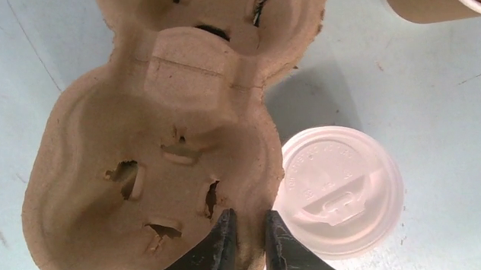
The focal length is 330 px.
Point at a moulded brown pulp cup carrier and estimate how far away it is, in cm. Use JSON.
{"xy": [160, 155], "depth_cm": 15.2}
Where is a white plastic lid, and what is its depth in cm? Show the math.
Position in the image: (339, 199)
Endpoints: (297, 134), (376, 243)
Size in the image = √((376 − 297)² + (243 − 134)²) = 135 px
Physical size ≈ 9.4 cm
Distance from the camera = focal length × physical size ÷ size in the image = 330 × 9.4 ÷ 135 = 23.0 cm
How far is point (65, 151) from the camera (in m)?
0.133
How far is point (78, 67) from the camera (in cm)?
23.7
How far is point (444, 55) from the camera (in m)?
0.245
